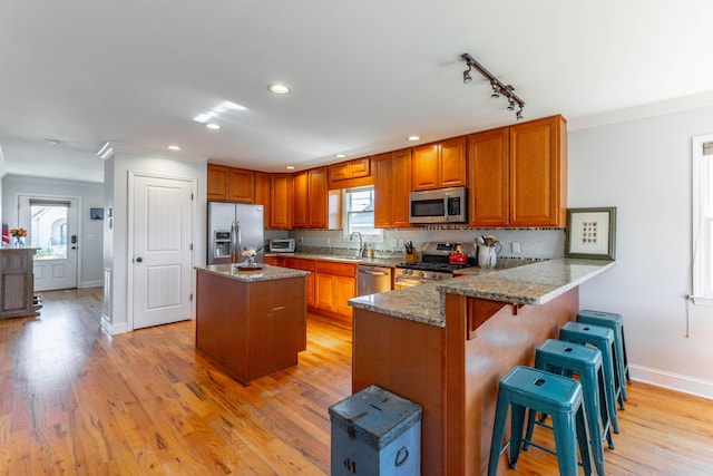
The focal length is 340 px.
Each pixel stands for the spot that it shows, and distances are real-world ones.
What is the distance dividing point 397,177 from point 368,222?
1.01 m

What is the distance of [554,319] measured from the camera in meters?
2.54

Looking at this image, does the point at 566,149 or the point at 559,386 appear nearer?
the point at 559,386

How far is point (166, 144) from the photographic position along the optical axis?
4.02m

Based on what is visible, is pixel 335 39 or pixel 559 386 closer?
pixel 559 386

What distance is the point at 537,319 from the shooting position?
87.5 inches

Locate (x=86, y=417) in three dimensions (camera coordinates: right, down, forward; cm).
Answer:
(-179, 119, 226)

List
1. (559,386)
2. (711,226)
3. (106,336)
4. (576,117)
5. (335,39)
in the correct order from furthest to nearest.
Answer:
(106,336), (576,117), (711,226), (335,39), (559,386)

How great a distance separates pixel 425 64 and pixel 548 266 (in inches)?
61.1

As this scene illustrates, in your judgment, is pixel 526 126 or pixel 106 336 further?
pixel 106 336

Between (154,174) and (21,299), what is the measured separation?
289 cm

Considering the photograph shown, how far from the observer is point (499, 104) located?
273 centimetres

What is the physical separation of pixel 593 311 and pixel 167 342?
419 cm

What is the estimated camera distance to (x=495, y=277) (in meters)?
1.72

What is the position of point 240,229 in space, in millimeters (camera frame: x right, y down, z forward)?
(-1725, -132, 5043)

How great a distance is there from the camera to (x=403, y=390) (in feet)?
5.11

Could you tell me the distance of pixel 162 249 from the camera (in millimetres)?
4410

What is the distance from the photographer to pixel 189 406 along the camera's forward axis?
7.88 feet

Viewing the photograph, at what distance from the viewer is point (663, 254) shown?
2.75 m

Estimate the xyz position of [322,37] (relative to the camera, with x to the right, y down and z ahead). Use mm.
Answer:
(-182, -1077, 1828)

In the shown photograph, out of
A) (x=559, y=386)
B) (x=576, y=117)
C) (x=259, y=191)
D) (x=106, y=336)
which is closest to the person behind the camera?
(x=559, y=386)

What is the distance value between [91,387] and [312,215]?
3.46 meters

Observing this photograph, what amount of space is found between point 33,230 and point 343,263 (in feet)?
22.2
